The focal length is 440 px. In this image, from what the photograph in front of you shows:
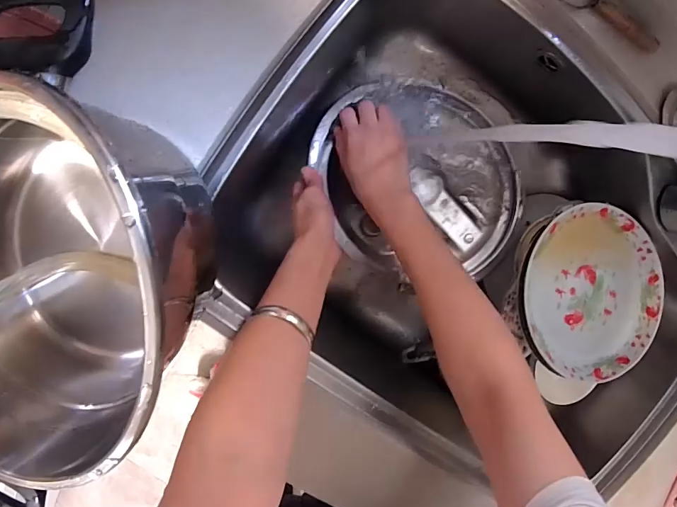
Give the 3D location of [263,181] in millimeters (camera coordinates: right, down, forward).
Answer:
(-86, -84, 494)

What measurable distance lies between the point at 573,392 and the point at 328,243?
41.4 centimetres

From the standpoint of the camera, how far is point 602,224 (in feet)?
1.41

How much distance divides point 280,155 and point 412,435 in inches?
13.22

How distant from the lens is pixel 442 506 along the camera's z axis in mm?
401

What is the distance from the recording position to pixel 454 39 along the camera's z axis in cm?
44.6

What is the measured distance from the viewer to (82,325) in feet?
1.07

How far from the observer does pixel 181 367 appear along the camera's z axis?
35.3 centimetres

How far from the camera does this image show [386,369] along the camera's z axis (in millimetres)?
476

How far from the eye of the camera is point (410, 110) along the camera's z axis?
513 millimetres

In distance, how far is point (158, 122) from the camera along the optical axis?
316mm

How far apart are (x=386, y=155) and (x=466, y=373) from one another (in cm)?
22.9

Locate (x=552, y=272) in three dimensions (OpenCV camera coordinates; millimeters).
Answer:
(234, 15, 434)

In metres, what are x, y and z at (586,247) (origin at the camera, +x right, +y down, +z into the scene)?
(0.279, -0.014, 0.434)

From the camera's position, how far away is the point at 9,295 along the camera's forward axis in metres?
0.30
